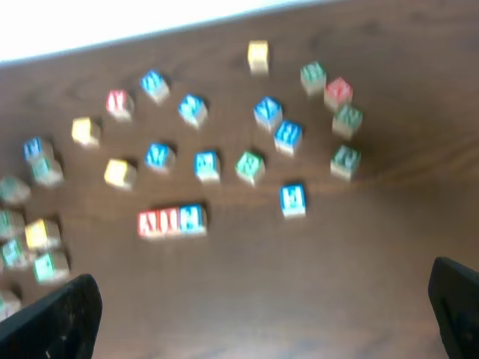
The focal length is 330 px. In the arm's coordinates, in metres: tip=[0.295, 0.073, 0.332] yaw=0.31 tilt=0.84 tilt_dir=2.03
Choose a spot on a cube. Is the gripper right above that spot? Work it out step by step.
Cube: pixel (345, 160)
Going straight down, the gripper lands at: (301, 310)
Offset right in the picture ≈ 0.069 m
Offset up in the picture ≈ 0.183 m
Picture right, in the arm's axes = (cos(yaw), sin(yaw)) = (cos(0.31), sin(0.31)) = (0.952, 0.305)
Picture up, in the arm's axes = (-sin(yaw), cos(yaw)) = (-0.305, 0.952)
Move = offset right * picture right + offset up * picture up = 0.069 * (0.952, 0.305) + 0.183 * (-0.305, 0.952) = (0.010, 0.195) m
Target = tip + move = (0.295, 0.073) + (0.010, 0.195) = (0.305, 0.268) m
Length of the move = sqrt(0.010^2 + 0.195^2) = 0.195 m
Lined up (within 0.02 m)? 0.195 >= 0.02, so no
